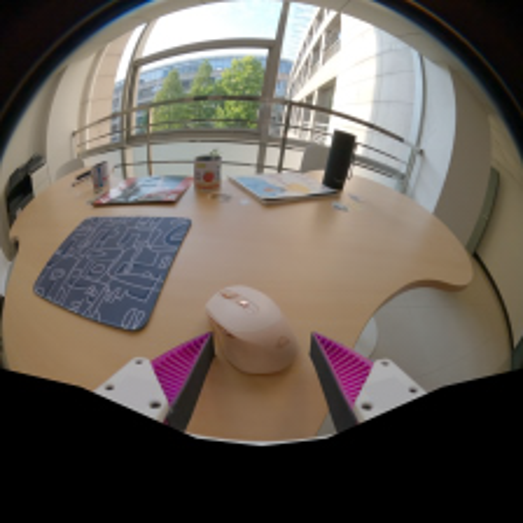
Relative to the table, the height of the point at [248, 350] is twenty-seven millimetres.
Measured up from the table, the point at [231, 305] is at thirty-five millimetres.
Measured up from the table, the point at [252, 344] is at thirty-four millimetres.
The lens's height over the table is one hundred ninety-nine millimetres.
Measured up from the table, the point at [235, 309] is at thirty-seven millimetres.
